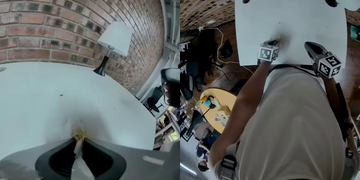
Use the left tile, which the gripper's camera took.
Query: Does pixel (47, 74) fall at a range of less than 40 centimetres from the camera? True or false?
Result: true
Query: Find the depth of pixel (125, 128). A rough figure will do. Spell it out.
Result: eighteen centimetres
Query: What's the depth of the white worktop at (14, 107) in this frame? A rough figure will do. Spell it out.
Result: nine centimetres
